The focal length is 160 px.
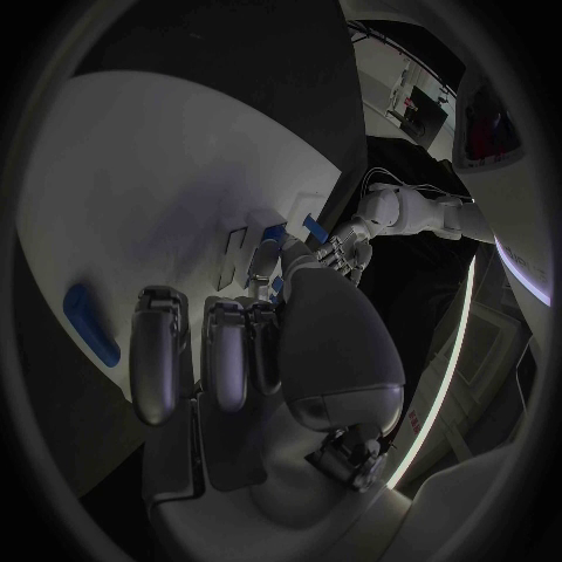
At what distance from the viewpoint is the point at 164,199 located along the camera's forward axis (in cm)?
6.6

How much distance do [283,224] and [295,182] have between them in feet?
0.156

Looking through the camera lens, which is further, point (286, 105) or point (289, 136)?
point (289, 136)

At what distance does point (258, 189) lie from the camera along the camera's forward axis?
12.5 centimetres

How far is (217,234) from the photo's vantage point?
0.116m

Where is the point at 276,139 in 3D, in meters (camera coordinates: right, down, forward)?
(0.000, -0.088, 0.105)

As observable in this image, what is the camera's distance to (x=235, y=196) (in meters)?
0.109

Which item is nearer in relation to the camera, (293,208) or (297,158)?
(297,158)

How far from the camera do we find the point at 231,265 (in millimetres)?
137

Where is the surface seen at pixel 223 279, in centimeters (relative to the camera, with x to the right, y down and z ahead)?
(-4.8, -0.1, 13.8)

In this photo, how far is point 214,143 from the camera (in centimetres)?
7.1

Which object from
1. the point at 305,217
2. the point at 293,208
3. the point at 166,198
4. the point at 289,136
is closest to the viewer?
the point at 166,198

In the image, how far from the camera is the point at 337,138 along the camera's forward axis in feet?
0.606

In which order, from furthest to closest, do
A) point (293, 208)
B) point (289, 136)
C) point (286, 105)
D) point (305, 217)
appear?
point (305, 217), point (293, 208), point (289, 136), point (286, 105)

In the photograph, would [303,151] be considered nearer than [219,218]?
No

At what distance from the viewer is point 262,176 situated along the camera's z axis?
12.0 cm

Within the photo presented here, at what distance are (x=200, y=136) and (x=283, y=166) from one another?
0.089 meters

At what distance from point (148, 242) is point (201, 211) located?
0.037 metres

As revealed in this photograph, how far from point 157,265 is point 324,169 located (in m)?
0.237

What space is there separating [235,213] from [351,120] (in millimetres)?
226

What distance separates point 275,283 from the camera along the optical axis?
1.015 ft

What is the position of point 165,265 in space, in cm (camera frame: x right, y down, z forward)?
(-7.3, -0.8, 8.9)
